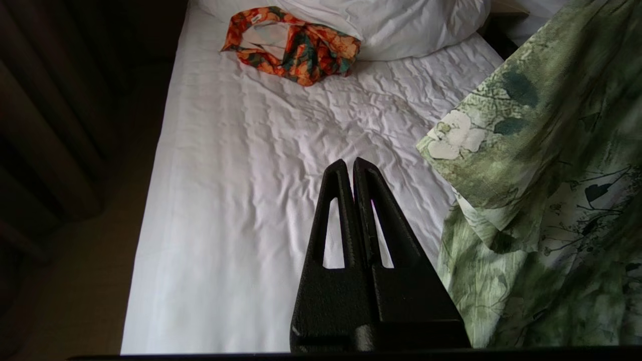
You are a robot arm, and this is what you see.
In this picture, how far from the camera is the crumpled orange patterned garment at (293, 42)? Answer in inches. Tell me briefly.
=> The depth of the crumpled orange patterned garment at (293, 42) is 38.6 inches.
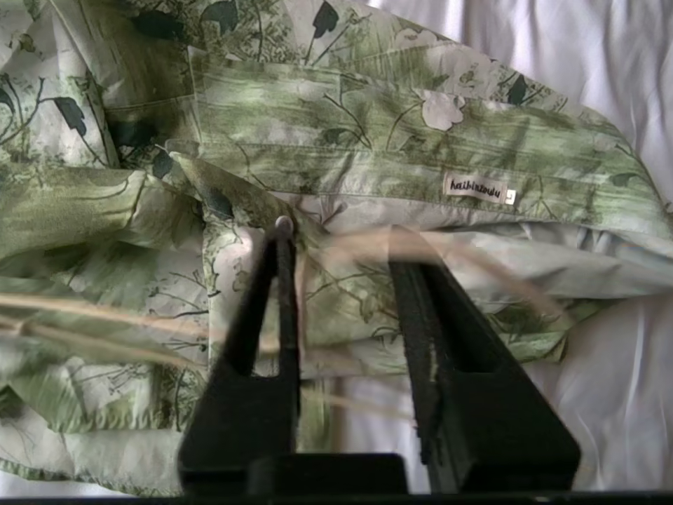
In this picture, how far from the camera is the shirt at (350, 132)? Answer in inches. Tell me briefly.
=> The depth of the shirt at (350, 132) is 11.8 inches.
